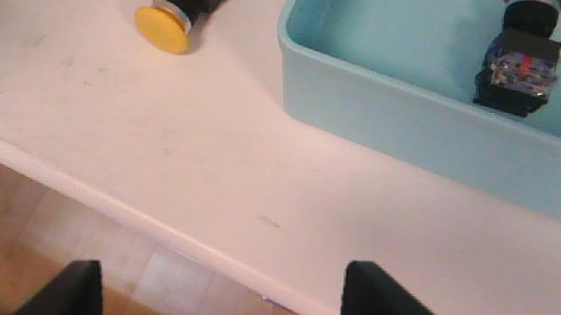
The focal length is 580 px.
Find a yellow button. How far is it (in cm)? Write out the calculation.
Pixel: (157, 24)
Endpoints: (141, 7), (183, 50)
Apparent span = √((183 - 141)² + (50 - 7)²) = 60 px
Actual span ≈ 3.7 cm
Distance = focal length × actual span / apparent span = 580 × 3.7 / 60 = 35.8 cm
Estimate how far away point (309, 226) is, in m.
0.351
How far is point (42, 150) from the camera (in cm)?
36.8
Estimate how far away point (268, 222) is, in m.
0.352
